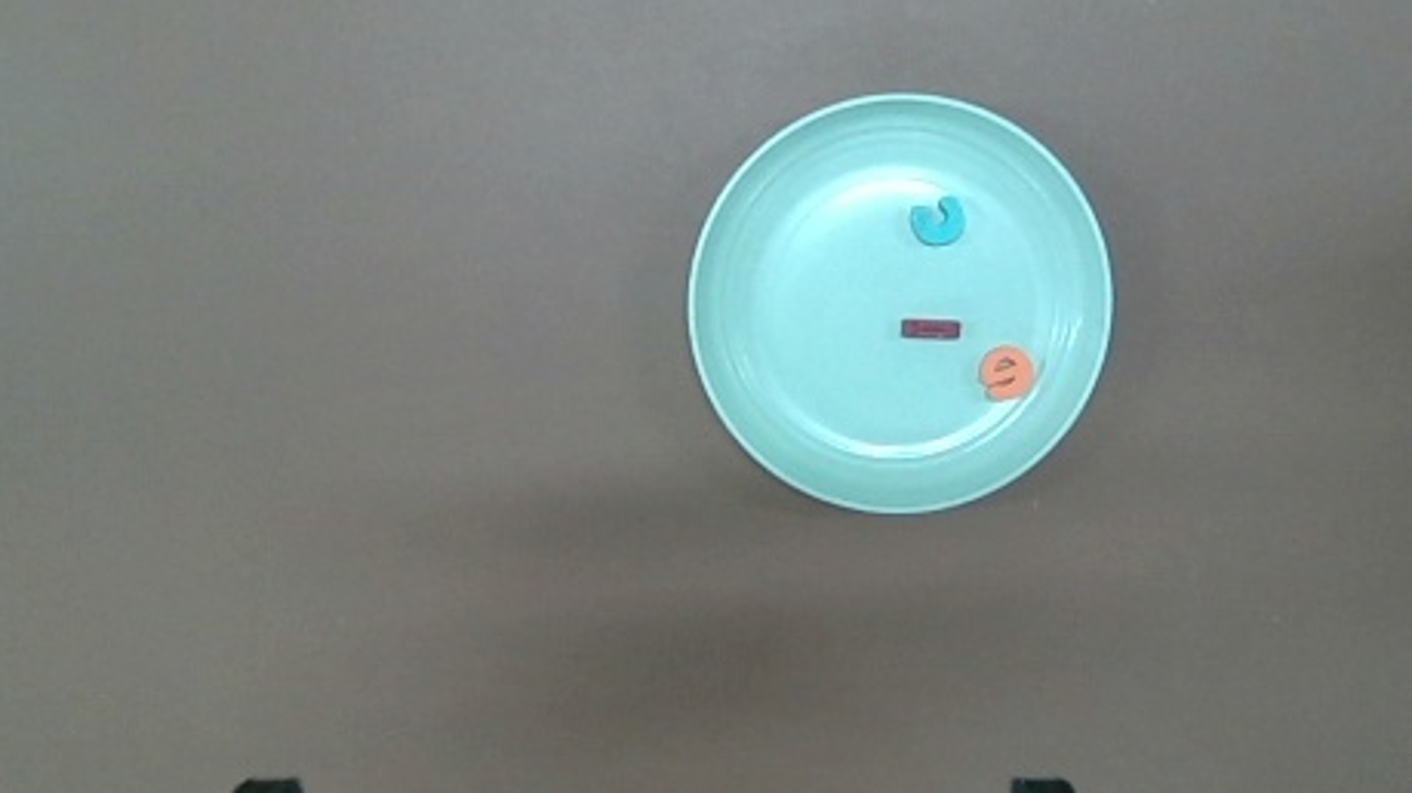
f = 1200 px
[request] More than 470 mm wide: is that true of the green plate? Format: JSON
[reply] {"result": false}
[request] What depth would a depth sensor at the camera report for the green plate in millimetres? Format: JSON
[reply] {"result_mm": 572}
